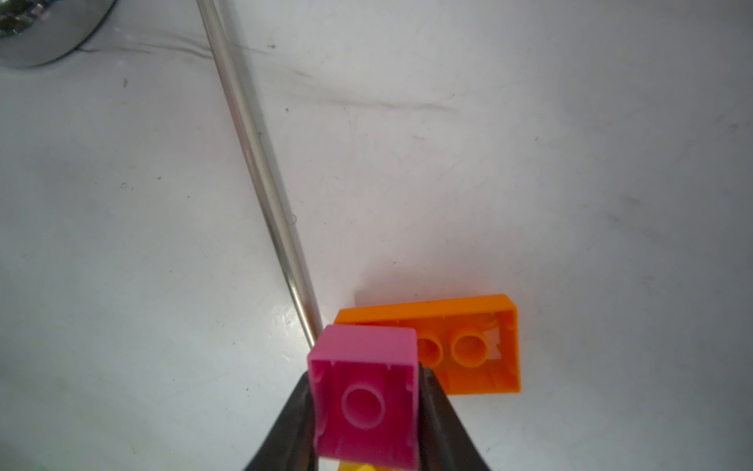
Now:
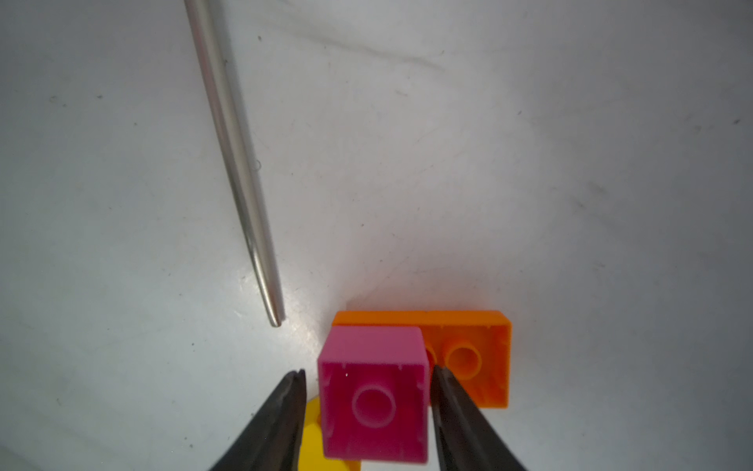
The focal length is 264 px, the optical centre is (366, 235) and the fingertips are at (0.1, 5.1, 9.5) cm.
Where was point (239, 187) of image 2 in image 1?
[279, 240]
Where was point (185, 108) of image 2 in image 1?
[228, 177]
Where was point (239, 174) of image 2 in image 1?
[278, 228]
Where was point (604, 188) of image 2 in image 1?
[636, 199]
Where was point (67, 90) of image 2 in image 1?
[132, 176]
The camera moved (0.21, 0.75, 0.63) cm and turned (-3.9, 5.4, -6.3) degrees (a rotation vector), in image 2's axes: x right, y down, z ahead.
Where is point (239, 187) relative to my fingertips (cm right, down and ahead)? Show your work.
Match in image 1: (279, 240)
Lens distortion: small, but non-square pixels can throw off triangulation
Estimated depth ≈ 10.5 cm
Right of the camera = (x - centre x) * depth / focal length = (239 - 366) * 10.5 / 264 = -5.1 cm
Down from the camera = (y - centre y) * depth / focal length = (187 - 235) * 10.5 / 264 = -1.9 cm
From the fingertips = (right, down, depth) - fingertips = (-5.1, -1.9, 10.5) - (0.1, 5.1, 9.5) = (-5.2, -7.0, 1.0) cm
If I closed now, would that point be between the fingertips? no
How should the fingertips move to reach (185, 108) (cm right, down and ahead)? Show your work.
Match in image 1: (228, 177)
Lens distortion: small, but non-square pixels can throw off triangulation
Estimated depth ≈ 10.4 cm
Right of the camera ≈ -7.1 cm
Down from the camera ≈ -4.7 cm
From the fingertips = (right, down, depth) - fingertips = (-7.1, -4.7, 10.4) - (0.1, 5.1, 9.5) = (-7.2, -9.8, 0.9) cm
If I closed now, would that point be between the fingertips? no
